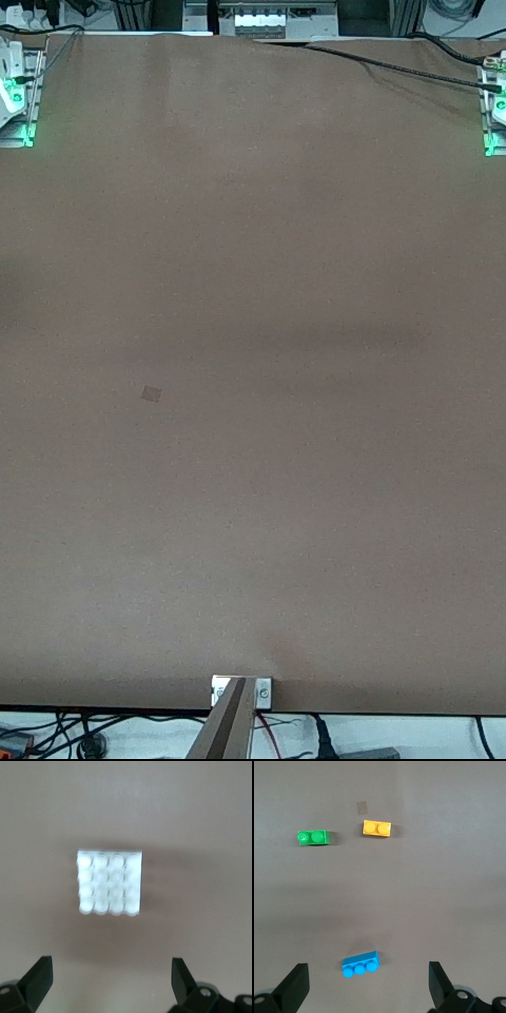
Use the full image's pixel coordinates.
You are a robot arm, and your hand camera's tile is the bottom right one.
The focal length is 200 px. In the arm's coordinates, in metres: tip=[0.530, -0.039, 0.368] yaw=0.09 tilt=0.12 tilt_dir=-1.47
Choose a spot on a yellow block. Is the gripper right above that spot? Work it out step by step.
Yellow block: at (377, 829)
Where the gripper would land: (378, 883)
Offset right in the image ≈ 0.002 m
Offset up in the image ≈ 0.132 m
Image right, in the arm's axes = (cos(yaw), sin(yaw)) = (cos(0.09), sin(0.09)) = (0.996, 0.090)
Image up, in the arm's axes = (-sin(yaw), cos(yaw)) = (-0.090, 0.996)
Move = offset right × image right + offset up × image up = 0.002 × (0.996, 0.090) + 0.132 × (-0.090, 0.996) = (-0.010, 0.132) m
New position = tip + move = (0.530, -0.039) + (-0.010, 0.132) = (0.520, 0.093) m
Distance to move = √((-0.010)² + 0.132²) = 0.132 m
Lined up (within 0.02 m)? 0.132 ≥ 0.02, so no
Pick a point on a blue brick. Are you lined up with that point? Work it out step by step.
Blue brick: at (360, 963)
Where the gripper would land: (378, 883)
Offset right in the image ≈ -0.053 m
Offset up in the image ≈ -0.207 m
Image right, in the arm's axes = (cos(yaw), sin(yaw)) = (cos(0.09), sin(0.09)) = (0.996, 0.090)
Image up, in the arm's axes = (-sin(yaw), cos(yaw)) = (-0.090, 0.996)
Move = offset right × image right + offset up × image up = -0.053 × (0.996, 0.090) + (-0.207) × (-0.090, 0.996) = (-0.034, -0.211) m
New position = tip + move = (0.530, -0.039) + (-0.034, -0.211) = (0.496, -0.250) m
Distance to move = √((-0.034)² + (-0.211)²) = 0.214 m
Lined up (within 0.02 m)? 0.214 ≥ 0.02, so no
